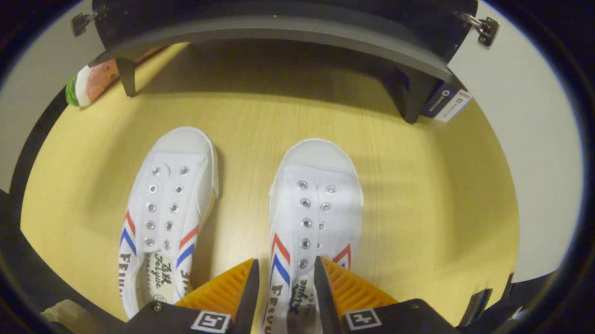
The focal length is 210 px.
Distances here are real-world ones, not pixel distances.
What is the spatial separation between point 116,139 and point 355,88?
380 millimetres

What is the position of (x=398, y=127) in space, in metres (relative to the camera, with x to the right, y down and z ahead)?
(0.148, -0.067, 0.265)

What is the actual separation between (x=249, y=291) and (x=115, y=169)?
0.802 ft

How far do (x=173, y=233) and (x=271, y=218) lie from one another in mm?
81

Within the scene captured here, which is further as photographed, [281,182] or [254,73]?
[254,73]

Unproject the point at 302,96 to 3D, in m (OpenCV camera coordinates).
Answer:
(0.008, -0.114, 0.269)

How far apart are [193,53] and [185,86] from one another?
0.139 meters

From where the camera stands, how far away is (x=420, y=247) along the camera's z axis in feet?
0.604

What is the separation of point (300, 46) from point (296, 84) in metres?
0.160

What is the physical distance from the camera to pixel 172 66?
0.951 ft

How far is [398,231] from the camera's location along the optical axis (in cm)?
19.1

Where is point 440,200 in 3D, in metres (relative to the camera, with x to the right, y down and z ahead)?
(0.192, 0.046, 0.216)

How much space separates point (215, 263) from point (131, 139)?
0.722 feet

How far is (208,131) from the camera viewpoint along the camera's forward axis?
0.223 meters

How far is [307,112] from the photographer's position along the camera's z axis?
254 millimetres

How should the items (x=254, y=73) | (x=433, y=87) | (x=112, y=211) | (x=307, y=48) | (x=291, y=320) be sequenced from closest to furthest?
(x=291, y=320), (x=112, y=211), (x=433, y=87), (x=254, y=73), (x=307, y=48)

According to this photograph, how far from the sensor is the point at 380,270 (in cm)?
16.8

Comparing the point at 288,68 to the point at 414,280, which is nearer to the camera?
the point at 414,280

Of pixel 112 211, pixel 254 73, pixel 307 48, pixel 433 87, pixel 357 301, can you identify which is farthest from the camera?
pixel 307 48

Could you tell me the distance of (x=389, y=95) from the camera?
0.301 m

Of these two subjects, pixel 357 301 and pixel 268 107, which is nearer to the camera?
pixel 357 301

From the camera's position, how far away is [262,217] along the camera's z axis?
0.598ft

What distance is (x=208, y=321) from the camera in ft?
0.176
